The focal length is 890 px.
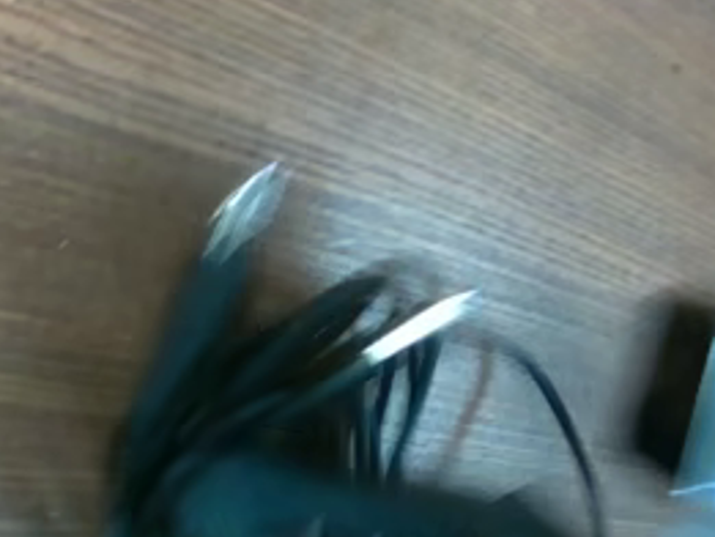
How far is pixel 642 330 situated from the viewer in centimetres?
33.0

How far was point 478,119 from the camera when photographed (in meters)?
0.264

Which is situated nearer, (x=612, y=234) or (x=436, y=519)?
(x=436, y=519)

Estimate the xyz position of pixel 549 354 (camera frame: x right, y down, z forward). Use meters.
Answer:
(0.063, 0.029, 0.299)

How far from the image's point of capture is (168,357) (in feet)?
0.694

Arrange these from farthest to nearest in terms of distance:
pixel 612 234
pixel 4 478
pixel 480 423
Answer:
pixel 612 234 → pixel 480 423 → pixel 4 478

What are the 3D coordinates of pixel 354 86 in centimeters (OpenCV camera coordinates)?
(-0.1, -4.7, 23.5)

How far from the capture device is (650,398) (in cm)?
33.9

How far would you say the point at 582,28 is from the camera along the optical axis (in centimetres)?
28.7

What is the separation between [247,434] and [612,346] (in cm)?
15.3

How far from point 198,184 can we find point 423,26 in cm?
8.1

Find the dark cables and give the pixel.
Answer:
(283, 404)

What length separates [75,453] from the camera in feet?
0.657

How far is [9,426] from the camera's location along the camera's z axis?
19.0 cm

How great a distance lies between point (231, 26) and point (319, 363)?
0.089 metres

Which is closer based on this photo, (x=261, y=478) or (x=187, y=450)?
(x=261, y=478)

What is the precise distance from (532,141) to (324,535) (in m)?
0.157

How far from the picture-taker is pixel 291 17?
0.221 m
